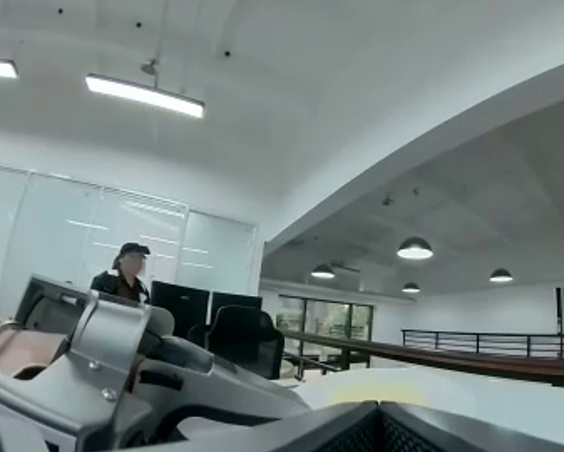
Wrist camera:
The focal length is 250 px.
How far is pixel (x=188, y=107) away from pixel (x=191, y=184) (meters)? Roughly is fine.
1.30m

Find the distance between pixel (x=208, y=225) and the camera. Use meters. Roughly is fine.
3.65m

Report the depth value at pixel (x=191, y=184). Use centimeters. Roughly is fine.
367cm

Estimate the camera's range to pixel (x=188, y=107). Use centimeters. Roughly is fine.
253cm

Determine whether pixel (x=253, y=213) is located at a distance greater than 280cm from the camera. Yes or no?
yes

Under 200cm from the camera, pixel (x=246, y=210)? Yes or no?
no

